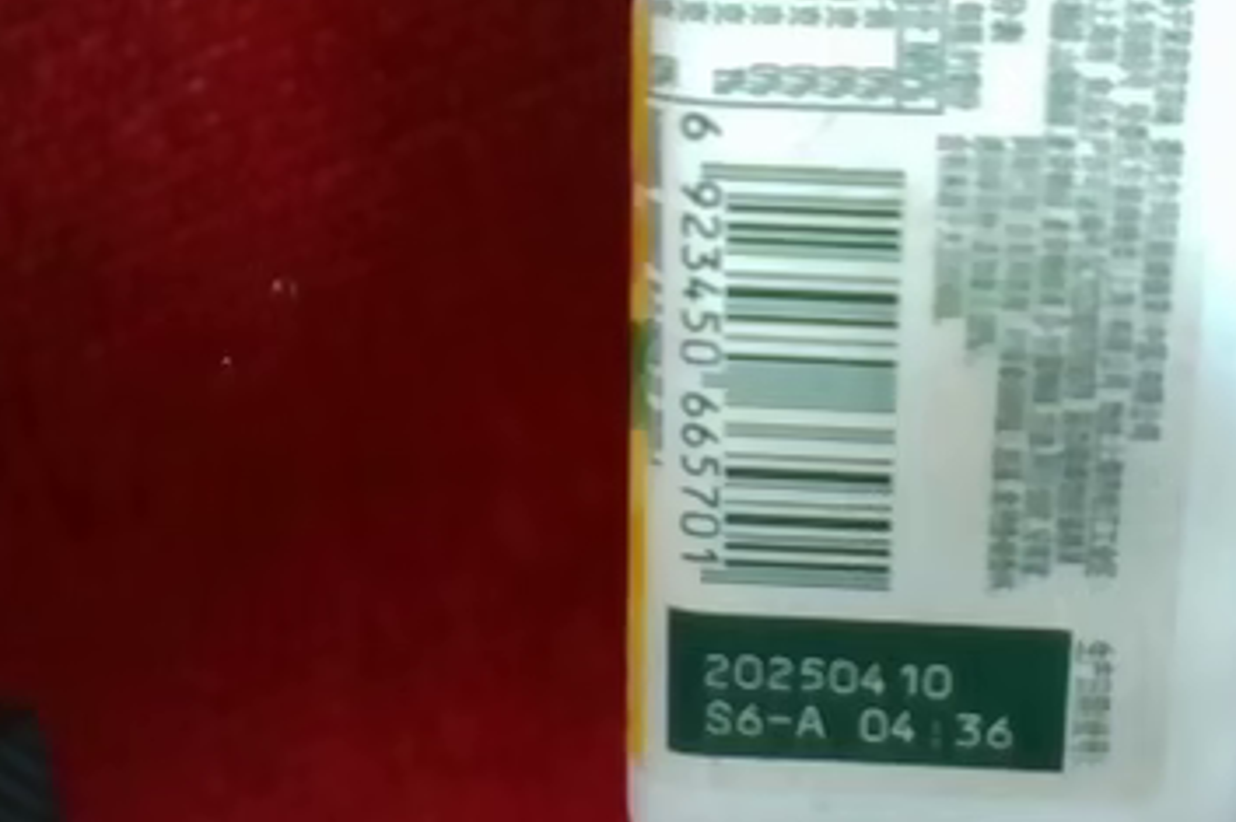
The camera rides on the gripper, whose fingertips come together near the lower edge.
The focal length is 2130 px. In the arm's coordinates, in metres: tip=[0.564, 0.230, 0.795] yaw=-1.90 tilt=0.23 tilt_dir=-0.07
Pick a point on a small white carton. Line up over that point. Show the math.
Small white carton: at (975, 320)
Where the gripper would land: (916, 746)
Error right in the image ≈ 0.005 m
Error up in the image ≈ 0.027 m
Image right, in the arm's axes = (cos(yaw), sin(yaw)) = (cos(-1.90), sin(-1.90)) = (-0.323, -0.946)
Image up, in the arm's axes = (-sin(yaw), cos(yaw)) = (0.946, -0.323)
Move = error right × image right + error up × image up = 0.005 × (-0.323, -0.946) + 0.027 × (0.946, -0.323) = (0.024, -0.013) m
Goal = tip + move = (0.564, 0.230) + (0.024, -0.013) = (0.588, 0.217) m
Length of the move = √(0.024² + (-0.013)²) = 0.027 m
Lined up to begin with (within 0.02 m)? 0.027 ≥ 0.02, so no
